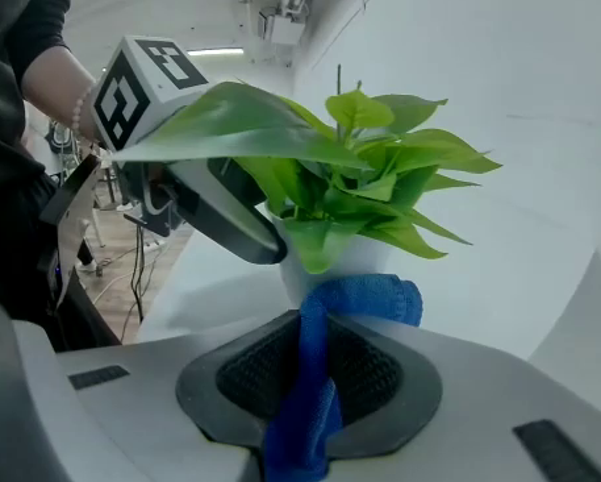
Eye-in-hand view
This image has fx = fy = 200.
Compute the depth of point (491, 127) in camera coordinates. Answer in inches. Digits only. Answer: 18.3
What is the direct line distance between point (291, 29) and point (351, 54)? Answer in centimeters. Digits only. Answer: 195.6
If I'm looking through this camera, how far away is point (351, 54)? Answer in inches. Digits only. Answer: 52.7
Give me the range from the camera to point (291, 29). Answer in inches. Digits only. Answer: 85.4
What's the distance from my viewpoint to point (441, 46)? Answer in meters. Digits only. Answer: 0.526
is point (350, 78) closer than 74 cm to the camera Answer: nope
